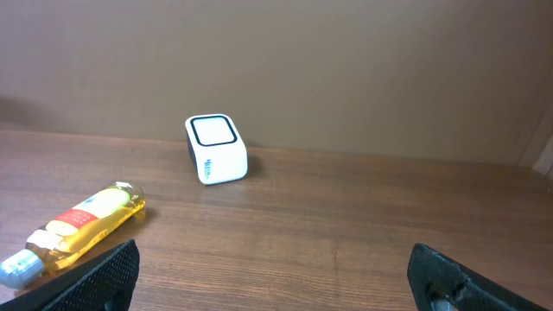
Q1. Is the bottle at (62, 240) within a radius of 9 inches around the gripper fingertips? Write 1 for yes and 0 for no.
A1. 0

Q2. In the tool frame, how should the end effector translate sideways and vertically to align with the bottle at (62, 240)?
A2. left 9.0 inches, then down 5.4 inches

